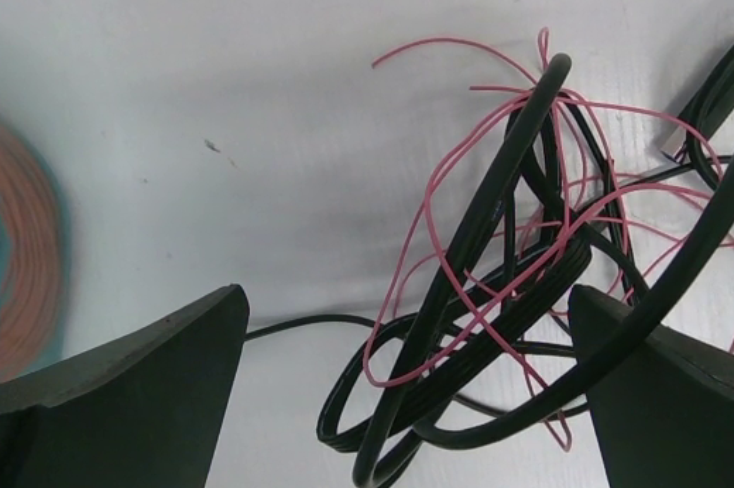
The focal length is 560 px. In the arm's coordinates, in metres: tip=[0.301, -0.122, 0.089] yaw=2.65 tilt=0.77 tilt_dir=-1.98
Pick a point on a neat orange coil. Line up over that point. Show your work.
Neat orange coil: at (20, 182)
Where the gripper would land: (423, 252)
Offset right in the image ≈ -0.164 m
Offset up in the image ≈ 0.030 m
Image right, in the arm's axes = (cos(yaw), sin(yaw)) = (cos(2.65), sin(2.65)) = (-0.882, 0.472)
Image up, in the arm's axes = (-sin(yaw), cos(yaw)) = (-0.472, -0.882)
Move = offset right · image right + offset up · image up = -0.164 · (-0.882, 0.472) + 0.030 · (-0.472, -0.882) = (0.130, -0.104) m
Target = tip + move = (0.301, -0.122) + (0.130, -0.104) = (0.431, -0.226) m
Distance to move = √(0.130² + (-0.104)²) = 0.166 m
Already lined up (within 0.02 m)? 0.166 ≥ 0.02, so no
